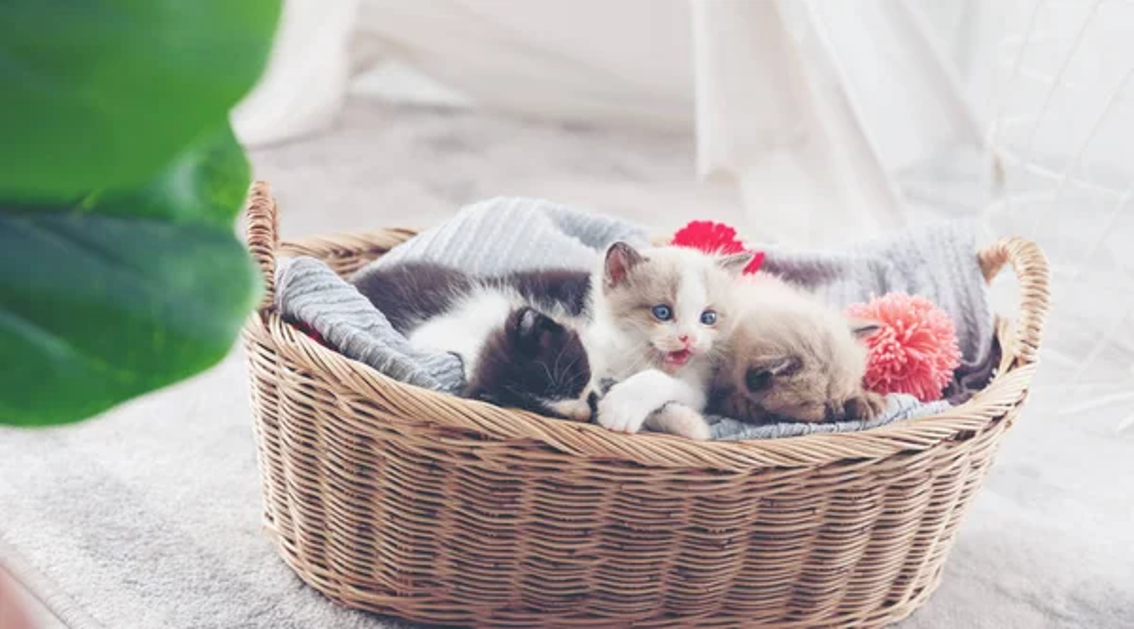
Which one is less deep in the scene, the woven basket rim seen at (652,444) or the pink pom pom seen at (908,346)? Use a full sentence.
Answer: From the camera's viewpoint, the closer of the woven basket rim seen at (652,444) and the pink pom pom seen at (908,346) is the woven basket rim.
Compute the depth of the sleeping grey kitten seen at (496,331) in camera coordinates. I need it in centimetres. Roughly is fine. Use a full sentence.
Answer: Seen from the camera, the sleeping grey kitten seen at (496,331) lies at a depth of 95 cm.
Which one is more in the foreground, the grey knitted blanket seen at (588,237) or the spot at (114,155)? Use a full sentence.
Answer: Between the grey knitted blanket seen at (588,237) and the spot at (114,155), the one that comes first in depth is the spot at (114,155).
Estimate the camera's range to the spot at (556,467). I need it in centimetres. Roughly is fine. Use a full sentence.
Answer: The z-distance from the camera to the spot at (556,467) is 90 cm.
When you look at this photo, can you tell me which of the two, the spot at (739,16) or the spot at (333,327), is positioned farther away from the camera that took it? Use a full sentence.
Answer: Ranking the spot at (739,16) and the spot at (333,327) by depth, the farther comes out as the spot at (739,16).
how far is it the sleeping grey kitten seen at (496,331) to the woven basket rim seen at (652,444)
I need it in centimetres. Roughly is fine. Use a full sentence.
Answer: The actual distance between the sleeping grey kitten seen at (496,331) and the woven basket rim seen at (652,444) is close to 11 cm.
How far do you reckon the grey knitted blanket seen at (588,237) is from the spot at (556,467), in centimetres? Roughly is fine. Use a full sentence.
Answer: The actual distance between the grey knitted blanket seen at (588,237) and the spot at (556,467) is close to 34 cm.
